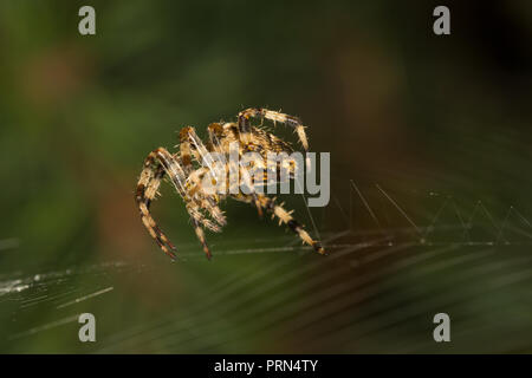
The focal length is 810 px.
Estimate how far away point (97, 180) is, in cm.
10.3
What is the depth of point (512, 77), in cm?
12.2
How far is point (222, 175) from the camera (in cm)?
8.4
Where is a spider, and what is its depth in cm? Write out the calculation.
Pixel: (196, 169)
Edge pixels: (137, 204), (307, 143)
Size in the image = sqrt((307 - 137)^2 + (204 - 143)^2) = 181 px
Actual size: about 2.0 cm
Distance from the camera = focal length * actual size / size in the image = 810 * 2.0 / 181 = 9.0 cm
